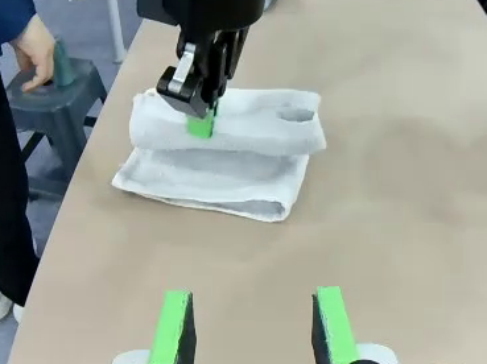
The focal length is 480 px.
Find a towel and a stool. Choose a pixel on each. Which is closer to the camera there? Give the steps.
Towel: at (247, 170), depth ≈ 50.7 cm
Stool: at (50, 111), depth ≈ 126.3 cm
Depths: 50.7 < 126.3
Closer: towel
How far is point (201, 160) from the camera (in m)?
0.514
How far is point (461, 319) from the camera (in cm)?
39.9
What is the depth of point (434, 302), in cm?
41.0
